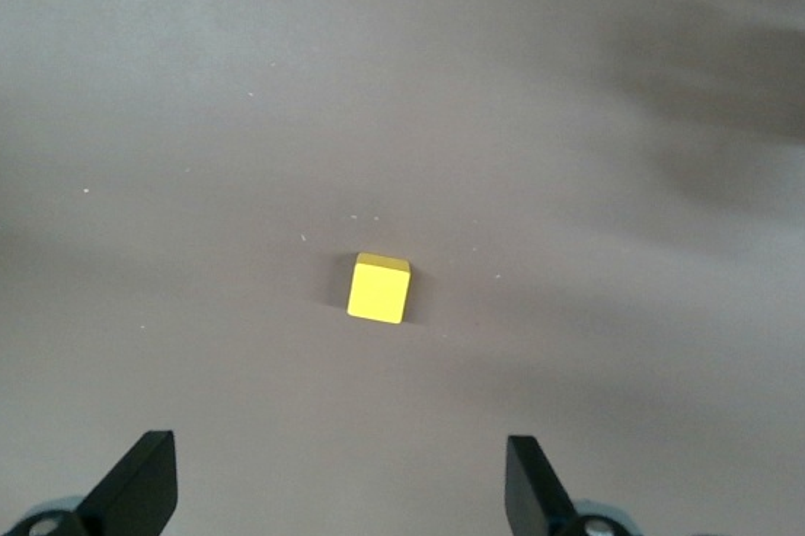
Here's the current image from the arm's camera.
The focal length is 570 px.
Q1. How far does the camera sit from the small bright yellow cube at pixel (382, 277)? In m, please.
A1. The camera is 0.502 m from the small bright yellow cube at pixel (382, 277).

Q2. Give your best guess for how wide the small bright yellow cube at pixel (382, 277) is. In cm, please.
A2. About 4.8 cm across.

